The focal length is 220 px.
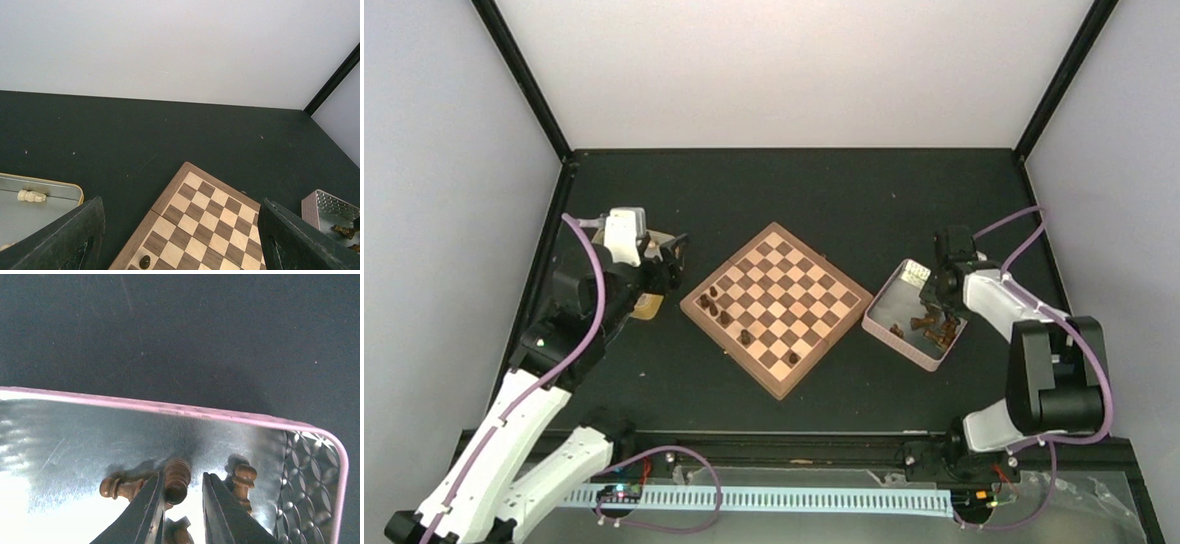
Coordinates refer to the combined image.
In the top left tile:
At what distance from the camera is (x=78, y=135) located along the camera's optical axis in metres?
0.49

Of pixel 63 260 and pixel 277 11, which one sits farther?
pixel 277 11

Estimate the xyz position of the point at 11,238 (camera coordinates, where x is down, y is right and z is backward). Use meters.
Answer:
(0.150, -0.249, -0.322)

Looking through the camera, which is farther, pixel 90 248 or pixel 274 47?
pixel 274 47

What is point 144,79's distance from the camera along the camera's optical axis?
0.62m

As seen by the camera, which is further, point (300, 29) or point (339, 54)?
point (339, 54)

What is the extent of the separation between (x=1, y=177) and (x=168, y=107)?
42.4cm

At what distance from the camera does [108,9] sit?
470 mm

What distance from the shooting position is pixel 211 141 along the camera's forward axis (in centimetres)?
59.2

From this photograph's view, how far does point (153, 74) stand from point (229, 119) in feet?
0.88

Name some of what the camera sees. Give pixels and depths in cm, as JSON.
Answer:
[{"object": "gold tray", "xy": [56, 188], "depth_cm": 35.5}]

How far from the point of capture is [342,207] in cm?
50.4

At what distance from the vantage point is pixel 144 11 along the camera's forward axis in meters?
0.49

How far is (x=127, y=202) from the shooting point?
0.41m

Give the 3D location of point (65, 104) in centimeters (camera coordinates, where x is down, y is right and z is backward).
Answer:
(-8.1, -28.7, -54.9)

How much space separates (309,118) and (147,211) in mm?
740

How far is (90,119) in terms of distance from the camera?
53.4 centimetres

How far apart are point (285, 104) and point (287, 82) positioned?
0.11 metres
